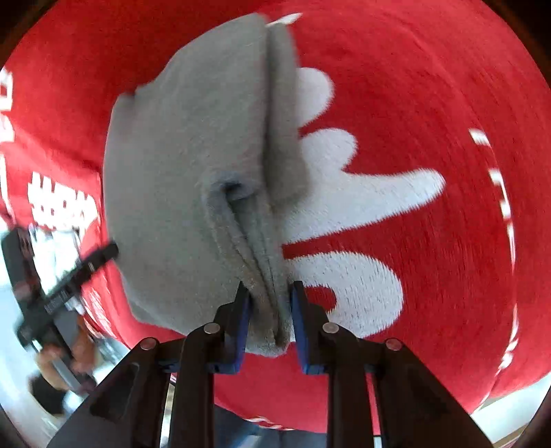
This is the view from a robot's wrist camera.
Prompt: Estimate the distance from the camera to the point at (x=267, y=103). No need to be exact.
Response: 109 mm

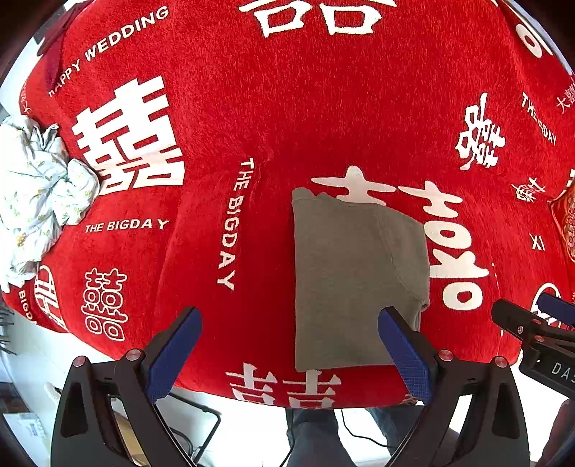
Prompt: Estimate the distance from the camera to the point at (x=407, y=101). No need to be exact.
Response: 284 mm

